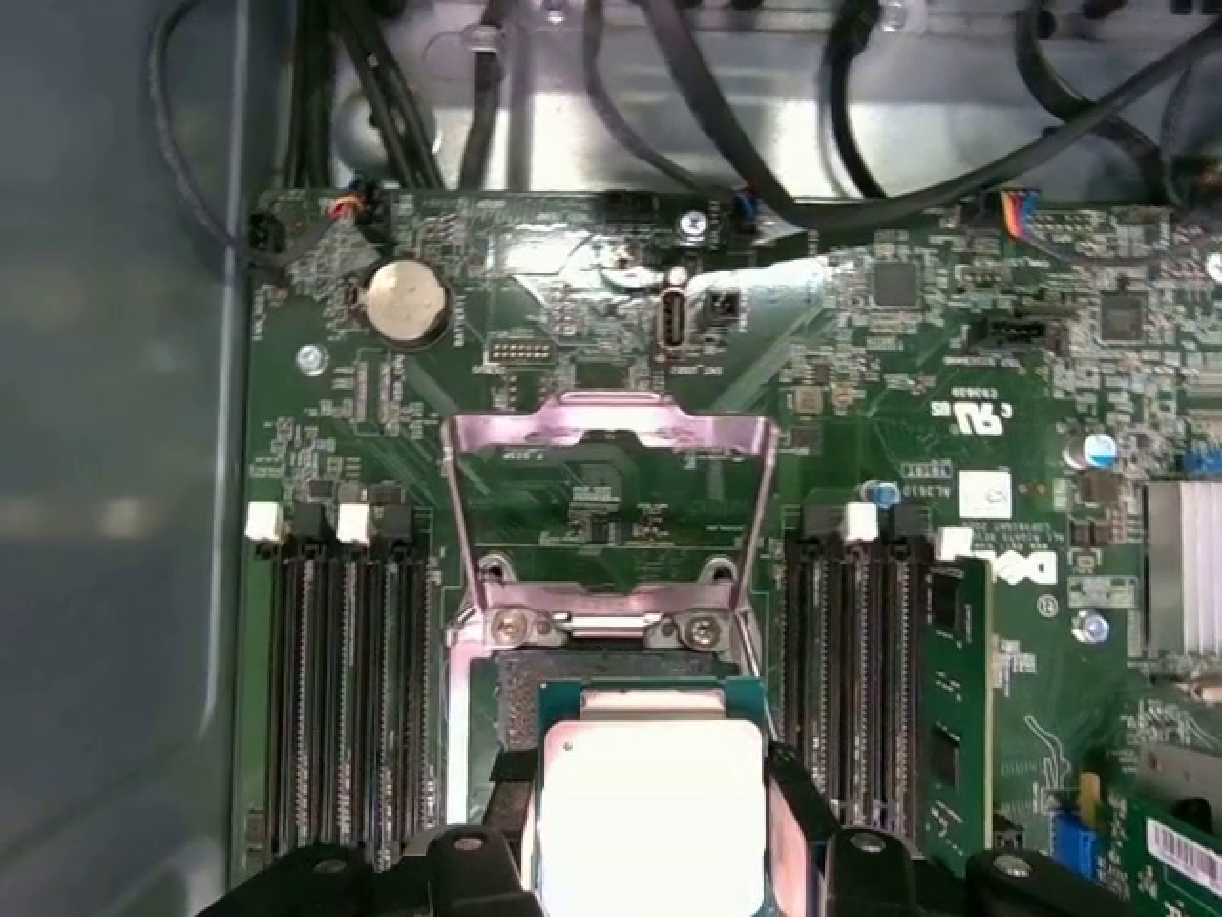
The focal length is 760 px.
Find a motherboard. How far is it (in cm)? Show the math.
Pixel: (909, 463)
Edge pixels: (247, 534), (1205, 562)
Size in pixels = sqrt((1205 - 247)^2 + (562 - 534)^2) = 958 px
Actual size ≈ 22.4 cm
Depth = focal length * actual size / size in pixels = 760 * 22.4 / 958 = 17.8 cm
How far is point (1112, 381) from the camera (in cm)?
19.0
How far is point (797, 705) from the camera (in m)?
0.183
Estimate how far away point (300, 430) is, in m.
0.188
